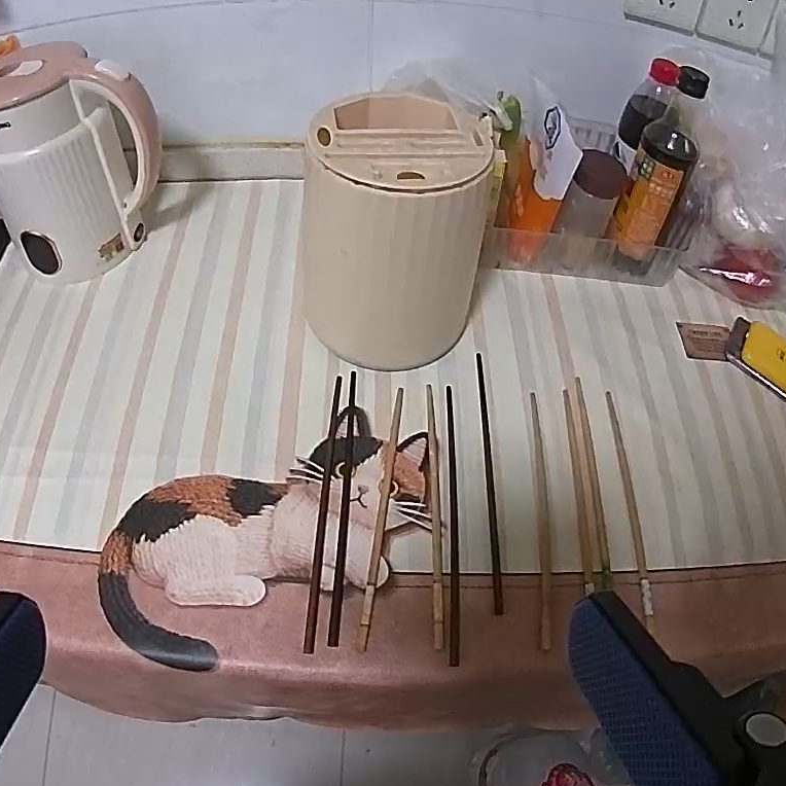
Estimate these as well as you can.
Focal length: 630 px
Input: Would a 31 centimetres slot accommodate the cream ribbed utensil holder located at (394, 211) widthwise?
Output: yes
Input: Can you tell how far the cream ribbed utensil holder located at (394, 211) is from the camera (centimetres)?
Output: 45.2 centimetres
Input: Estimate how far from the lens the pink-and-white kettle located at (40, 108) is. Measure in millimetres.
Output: 514 millimetres
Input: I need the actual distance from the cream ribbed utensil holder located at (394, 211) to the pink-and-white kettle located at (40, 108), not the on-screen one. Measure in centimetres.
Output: 35.3 centimetres
